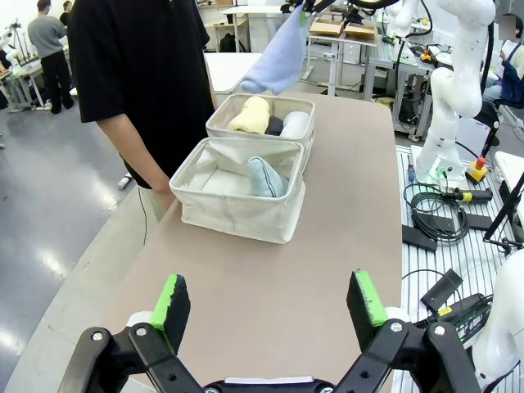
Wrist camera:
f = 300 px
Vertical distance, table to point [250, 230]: 2.8 cm
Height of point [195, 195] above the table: 11.4 cm
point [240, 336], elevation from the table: 0.0 cm
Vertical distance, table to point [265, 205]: 11.8 cm
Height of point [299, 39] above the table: 38.3 cm
